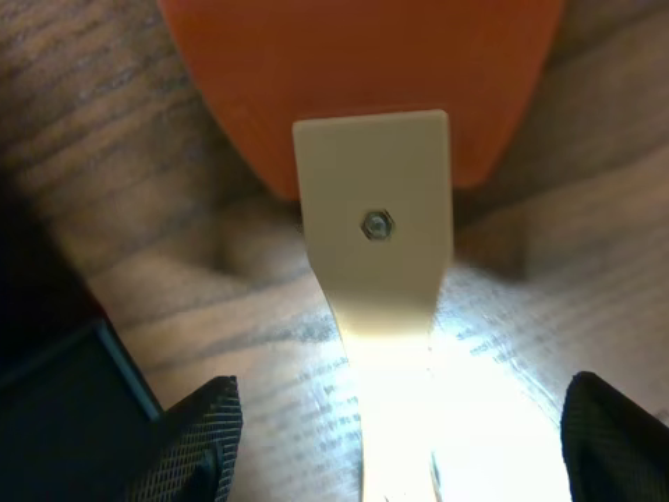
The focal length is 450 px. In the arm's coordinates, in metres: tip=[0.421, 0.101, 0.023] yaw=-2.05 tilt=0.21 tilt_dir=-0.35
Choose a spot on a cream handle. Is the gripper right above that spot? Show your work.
Cream handle: at (372, 158)
Where the gripper would land: (378, 374)
Error right in the image ≈ -0.002 m
Error up in the image ≈ 0.053 m
Image right, in the arm's axes = (cos(yaw), sin(yaw)) = (cos(-2.05), sin(-2.05)) = (-0.461, -0.887)
Image up, in the arm's axes = (-sin(yaw), cos(yaw)) = (0.887, -0.461)
Move = error right · image right + error up · image up = -0.002 · (-0.461, -0.887) + 0.053 · (0.887, -0.461) = (0.048, -0.023) m
New position = tip + move = (0.421, 0.101) + (0.048, -0.023) = (0.469, 0.078) m
Length of the move = √(0.048² + (-0.023)²) = 0.053 m
Lined up (within 0.02 m)? 0.053 ≥ 0.02, so no
